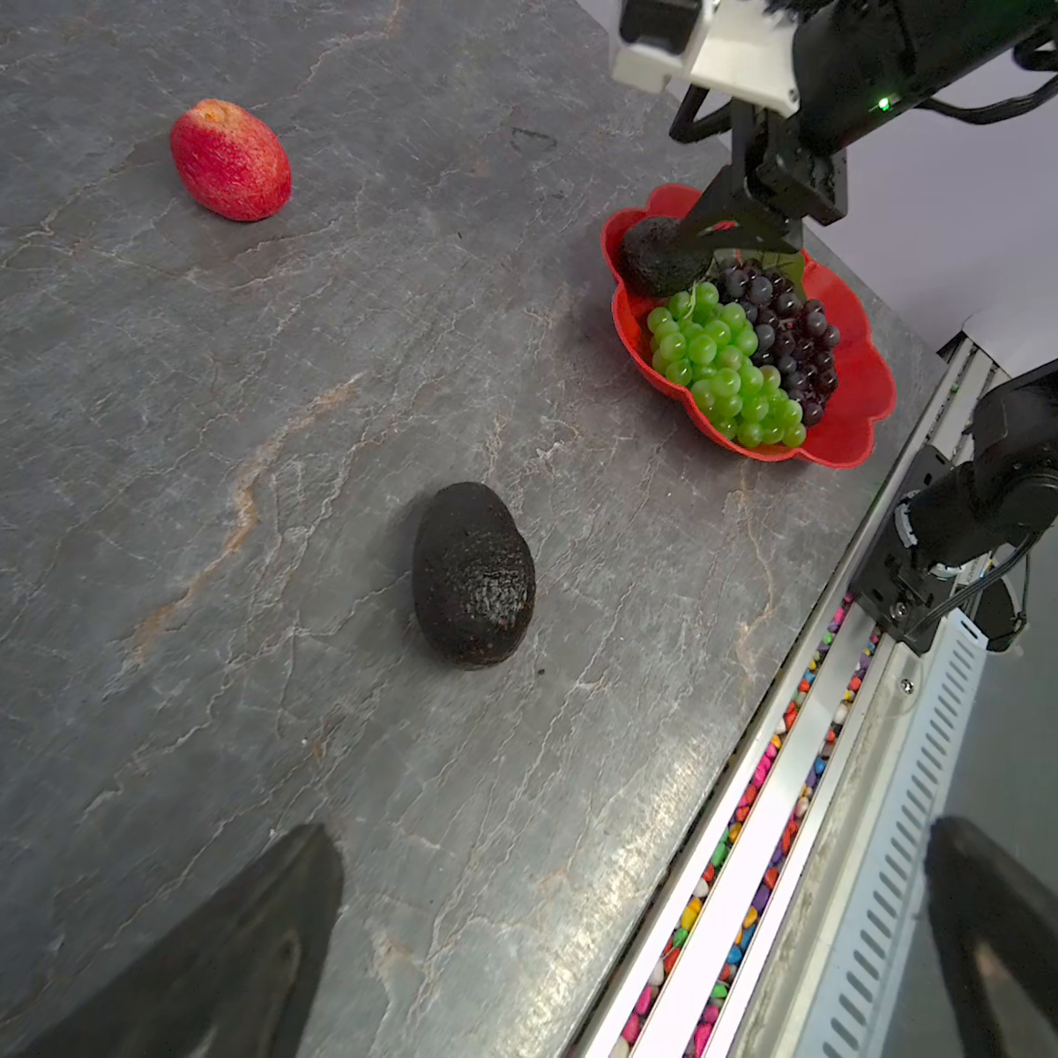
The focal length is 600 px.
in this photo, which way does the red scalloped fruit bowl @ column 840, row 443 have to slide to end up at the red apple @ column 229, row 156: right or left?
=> Left.
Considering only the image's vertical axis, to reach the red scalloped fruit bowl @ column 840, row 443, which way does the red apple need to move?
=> Down.
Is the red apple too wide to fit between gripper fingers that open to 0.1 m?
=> No.
